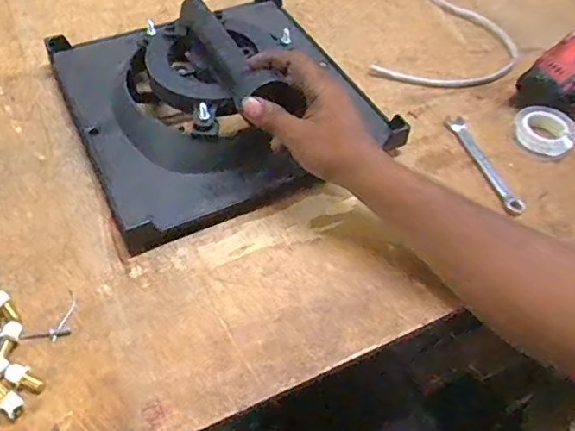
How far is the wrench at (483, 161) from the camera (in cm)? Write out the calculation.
Opposite edges: (452, 120), (520, 214)
True size across the line of sight: about 11.8 cm
Apparent size = sqrt((520 - 452)^2 + (214 - 120)^2) = 116 px
Focal length: about 520 px
Distance from the camera = focal length * true size / apparent size = 520 * 11.8 / 116 = 52.9 cm
